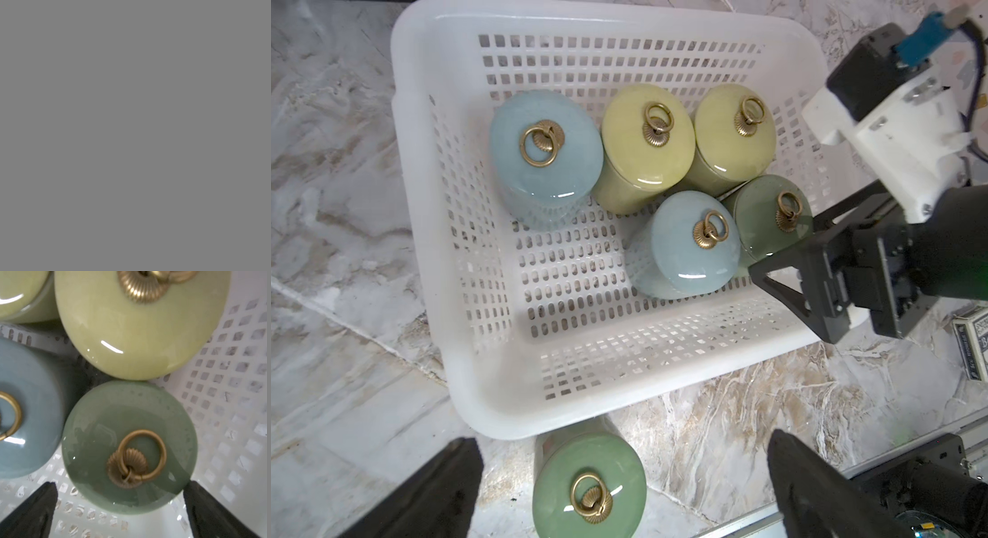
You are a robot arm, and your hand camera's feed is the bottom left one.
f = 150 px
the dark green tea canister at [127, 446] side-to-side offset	Right by 0.3 cm
